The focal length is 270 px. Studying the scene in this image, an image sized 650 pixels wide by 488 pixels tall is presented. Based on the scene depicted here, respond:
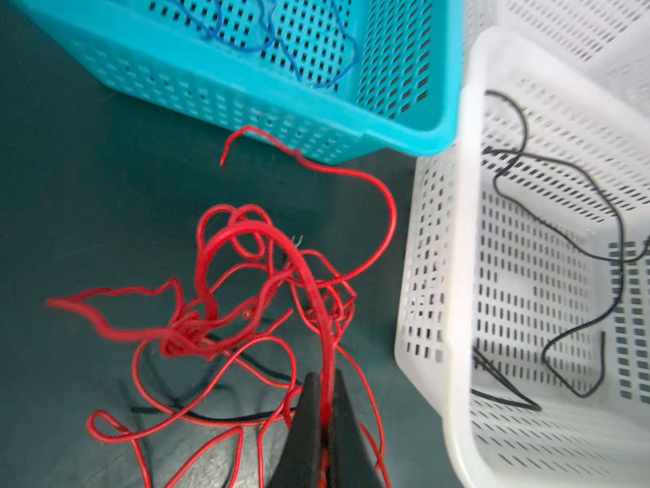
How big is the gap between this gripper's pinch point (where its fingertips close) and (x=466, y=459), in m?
0.080

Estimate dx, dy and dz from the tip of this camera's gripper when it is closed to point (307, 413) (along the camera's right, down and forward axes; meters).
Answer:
(-0.002, -0.006, -0.021)

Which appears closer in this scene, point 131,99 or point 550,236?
point 131,99

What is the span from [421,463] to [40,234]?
0.312 m

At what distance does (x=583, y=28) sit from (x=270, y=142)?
490 millimetres

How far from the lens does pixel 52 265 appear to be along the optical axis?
0.164 meters

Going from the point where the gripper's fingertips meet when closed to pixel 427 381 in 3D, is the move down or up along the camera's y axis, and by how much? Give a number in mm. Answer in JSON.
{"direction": "down", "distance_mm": 30}

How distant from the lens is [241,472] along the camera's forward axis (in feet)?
0.597

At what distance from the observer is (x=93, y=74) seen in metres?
0.175

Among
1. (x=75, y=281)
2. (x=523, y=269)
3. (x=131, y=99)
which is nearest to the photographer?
(x=75, y=281)

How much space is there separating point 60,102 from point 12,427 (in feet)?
0.612

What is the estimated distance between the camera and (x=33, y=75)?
17.7cm

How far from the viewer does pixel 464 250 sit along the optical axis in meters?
0.141

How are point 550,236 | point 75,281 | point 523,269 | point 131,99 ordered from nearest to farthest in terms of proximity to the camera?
point 75,281, point 131,99, point 523,269, point 550,236

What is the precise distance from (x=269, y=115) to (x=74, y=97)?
0.142 metres

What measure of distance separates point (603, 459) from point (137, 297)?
1.060 ft

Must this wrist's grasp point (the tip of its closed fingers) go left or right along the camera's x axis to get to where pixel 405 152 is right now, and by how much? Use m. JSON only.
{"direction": "right", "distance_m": 0.046}

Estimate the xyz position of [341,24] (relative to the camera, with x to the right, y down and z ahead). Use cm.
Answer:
(1.7, -21.0, 27.3)

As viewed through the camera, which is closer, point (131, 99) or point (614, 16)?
point (131, 99)

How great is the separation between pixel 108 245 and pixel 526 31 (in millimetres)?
563

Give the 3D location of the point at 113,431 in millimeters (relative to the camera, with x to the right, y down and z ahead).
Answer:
(-125, 103, 162)

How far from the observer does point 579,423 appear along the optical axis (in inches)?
9.60

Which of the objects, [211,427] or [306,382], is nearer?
[306,382]

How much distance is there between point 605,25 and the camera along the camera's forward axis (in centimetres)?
38.3

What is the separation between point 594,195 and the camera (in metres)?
0.301

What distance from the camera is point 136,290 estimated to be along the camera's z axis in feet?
0.580

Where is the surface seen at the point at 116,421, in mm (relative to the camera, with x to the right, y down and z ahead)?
(-124, 98, 163)
